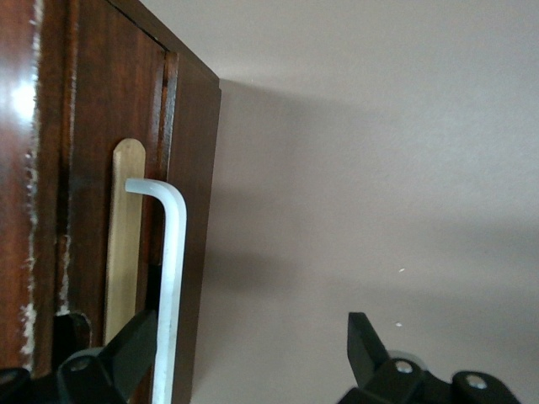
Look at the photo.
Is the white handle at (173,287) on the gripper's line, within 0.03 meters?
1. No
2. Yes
1. No
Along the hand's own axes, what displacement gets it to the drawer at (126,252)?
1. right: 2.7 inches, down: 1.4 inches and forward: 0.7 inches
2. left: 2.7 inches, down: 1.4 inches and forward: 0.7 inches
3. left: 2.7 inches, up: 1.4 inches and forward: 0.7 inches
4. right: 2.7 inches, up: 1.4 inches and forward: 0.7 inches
3. left: 2.7 inches, up: 1.4 inches and forward: 0.7 inches
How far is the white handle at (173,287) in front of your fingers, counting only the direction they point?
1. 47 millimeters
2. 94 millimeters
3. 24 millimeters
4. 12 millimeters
4. 12 millimeters
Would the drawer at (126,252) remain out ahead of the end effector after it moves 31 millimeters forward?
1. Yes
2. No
2. No
